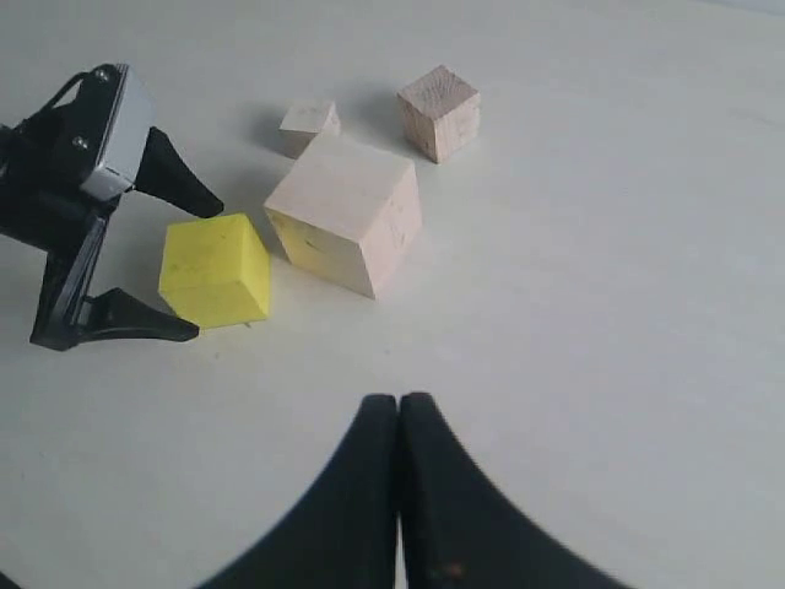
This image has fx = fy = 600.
Prompt: Which direction word would guide someone correctly about where the yellow cube at column 214, row 282 is relative to the small wood cube at column 439, row 104, right or left?
Response: Left.

Prompt: From the camera's view, is it untrue that the yellow cube at column 214, row 282 is not to the right of the small wood cube at column 439, row 104?
Response: No.

